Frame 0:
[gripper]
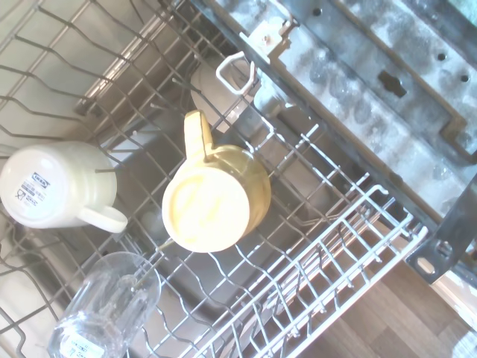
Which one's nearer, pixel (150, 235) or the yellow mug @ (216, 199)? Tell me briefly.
The yellow mug @ (216, 199), I think.
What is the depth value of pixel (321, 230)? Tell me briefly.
Around 19.8 inches.
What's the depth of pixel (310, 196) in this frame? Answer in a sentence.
It's roughly 19.6 inches from the lens.
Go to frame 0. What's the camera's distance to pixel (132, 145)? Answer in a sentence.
Pixel (132, 145) sits about 21.3 inches away.
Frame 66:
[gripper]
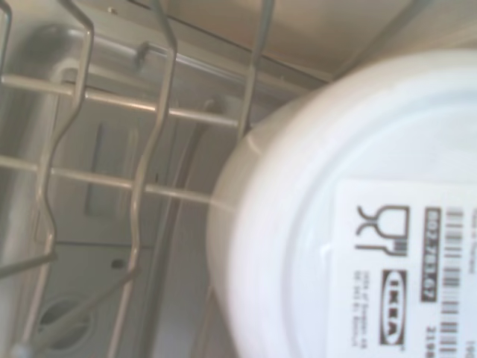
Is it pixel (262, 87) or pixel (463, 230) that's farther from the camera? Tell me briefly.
Pixel (262, 87), I'd say.
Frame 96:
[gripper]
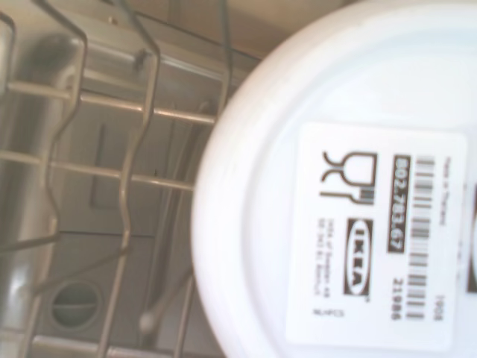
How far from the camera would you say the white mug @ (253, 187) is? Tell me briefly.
4.3 inches or so.
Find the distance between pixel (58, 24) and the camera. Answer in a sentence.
The camera is 11.7 inches from pixel (58, 24).
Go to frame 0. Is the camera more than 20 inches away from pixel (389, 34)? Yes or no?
No.
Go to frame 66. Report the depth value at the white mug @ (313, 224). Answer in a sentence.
The camera is 3.4 inches from the white mug @ (313, 224).
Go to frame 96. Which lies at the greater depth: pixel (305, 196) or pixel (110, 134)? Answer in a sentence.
That's pixel (110, 134).
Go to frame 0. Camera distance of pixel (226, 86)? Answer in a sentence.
It's 20.3 inches away.
